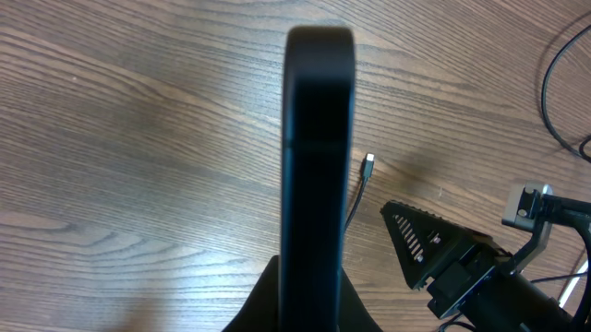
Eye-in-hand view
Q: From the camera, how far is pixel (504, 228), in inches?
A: Pixel (504, 228) sits about 17.2 inches away.
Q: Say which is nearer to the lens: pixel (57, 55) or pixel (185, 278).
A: Pretty sure it's pixel (57, 55).
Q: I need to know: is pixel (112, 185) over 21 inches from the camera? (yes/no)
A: no
